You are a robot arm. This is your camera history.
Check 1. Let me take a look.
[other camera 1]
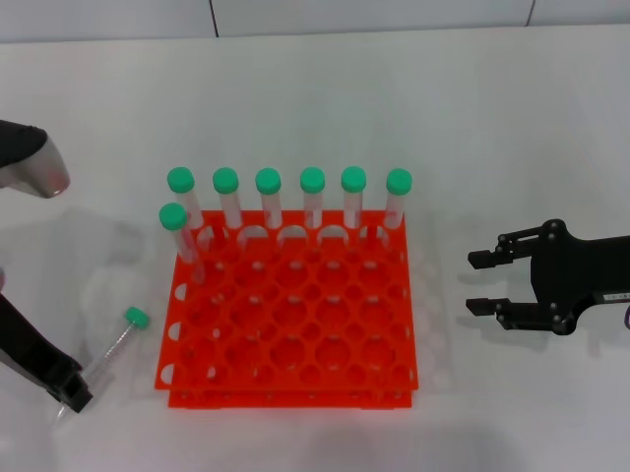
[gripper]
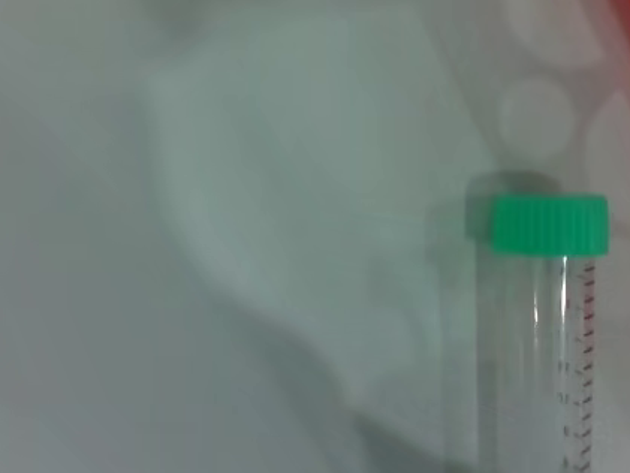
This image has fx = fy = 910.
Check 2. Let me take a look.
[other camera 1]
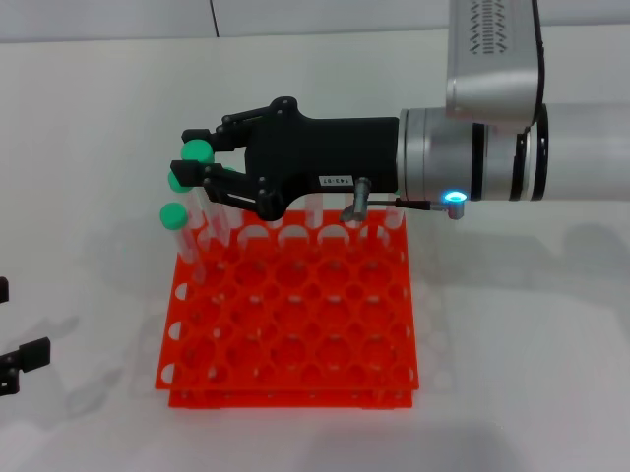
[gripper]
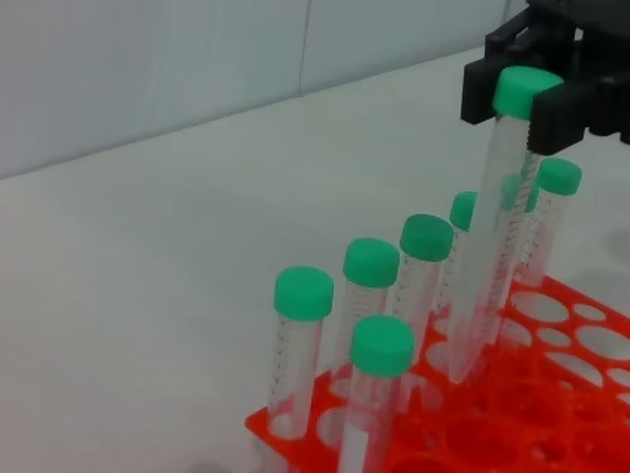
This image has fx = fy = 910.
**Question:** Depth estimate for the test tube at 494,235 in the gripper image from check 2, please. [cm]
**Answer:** approx. 35.8 centimeters

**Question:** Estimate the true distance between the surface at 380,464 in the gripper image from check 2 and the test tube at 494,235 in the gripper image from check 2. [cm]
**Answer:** approx. 9.8 centimeters

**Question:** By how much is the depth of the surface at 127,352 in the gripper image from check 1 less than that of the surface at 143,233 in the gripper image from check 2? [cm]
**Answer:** 41.0 centimeters

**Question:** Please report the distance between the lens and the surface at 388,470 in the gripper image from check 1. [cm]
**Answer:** approx. 17.7 centimeters

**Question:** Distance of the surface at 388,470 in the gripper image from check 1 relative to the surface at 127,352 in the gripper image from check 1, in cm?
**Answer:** approx. 5.5 centimeters

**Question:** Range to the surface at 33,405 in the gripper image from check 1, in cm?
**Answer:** approx. 15.7 centimeters

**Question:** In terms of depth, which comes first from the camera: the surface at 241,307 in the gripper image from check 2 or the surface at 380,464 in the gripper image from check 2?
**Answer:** the surface at 380,464 in the gripper image from check 2

